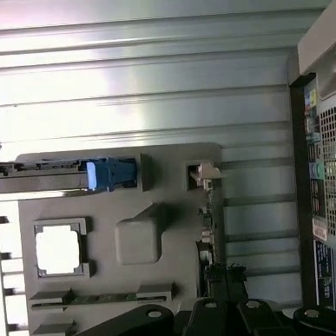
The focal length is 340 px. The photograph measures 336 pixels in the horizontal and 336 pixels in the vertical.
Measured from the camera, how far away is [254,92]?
36.1 centimetres

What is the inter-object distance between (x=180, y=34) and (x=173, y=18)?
19mm

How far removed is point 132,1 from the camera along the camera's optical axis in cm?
37.5

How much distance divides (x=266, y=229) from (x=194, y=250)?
8.1cm

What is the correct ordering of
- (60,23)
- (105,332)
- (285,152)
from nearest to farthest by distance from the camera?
(105,332) < (285,152) < (60,23)

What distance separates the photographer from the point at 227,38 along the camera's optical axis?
36.4cm

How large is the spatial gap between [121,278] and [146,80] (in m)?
0.21

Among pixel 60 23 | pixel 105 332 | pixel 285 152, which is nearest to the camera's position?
pixel 105 332

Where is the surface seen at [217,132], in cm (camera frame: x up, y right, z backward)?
(3.8, 5.4, -36.6)

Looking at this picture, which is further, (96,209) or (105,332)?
(96,209)

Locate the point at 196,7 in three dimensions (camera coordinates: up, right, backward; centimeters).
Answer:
(17.1, 3.1, -36.7)

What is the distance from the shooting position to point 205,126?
0.37 m

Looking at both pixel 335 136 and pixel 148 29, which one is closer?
pixel 335 136

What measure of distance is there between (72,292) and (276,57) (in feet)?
1.09

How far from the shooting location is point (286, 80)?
356mm

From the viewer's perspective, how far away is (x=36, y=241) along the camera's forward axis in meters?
0.36

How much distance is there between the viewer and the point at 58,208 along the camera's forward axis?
0.38 meters

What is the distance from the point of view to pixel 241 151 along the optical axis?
0.36 m

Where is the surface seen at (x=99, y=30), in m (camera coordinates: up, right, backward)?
(0.147, -0.072, -0.380)

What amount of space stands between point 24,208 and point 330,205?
30.9cm

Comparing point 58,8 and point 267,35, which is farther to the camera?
point 58,8

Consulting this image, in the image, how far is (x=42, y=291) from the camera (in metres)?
0.37

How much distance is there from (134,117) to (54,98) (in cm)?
8.9
